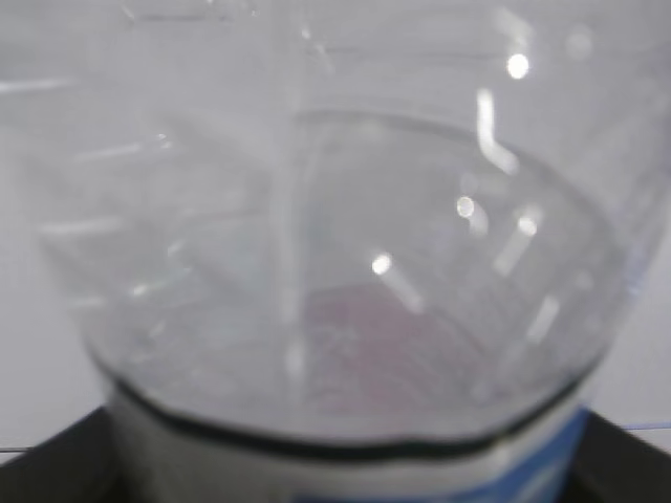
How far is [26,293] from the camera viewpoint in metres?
0.46

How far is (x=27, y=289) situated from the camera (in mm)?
463

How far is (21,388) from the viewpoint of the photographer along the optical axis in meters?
0.44

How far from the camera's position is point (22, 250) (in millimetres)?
470

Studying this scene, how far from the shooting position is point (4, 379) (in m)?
0.44

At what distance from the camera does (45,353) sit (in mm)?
448

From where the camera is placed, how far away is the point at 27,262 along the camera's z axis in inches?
18.45

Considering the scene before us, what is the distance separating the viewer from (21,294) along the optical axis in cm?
46.2
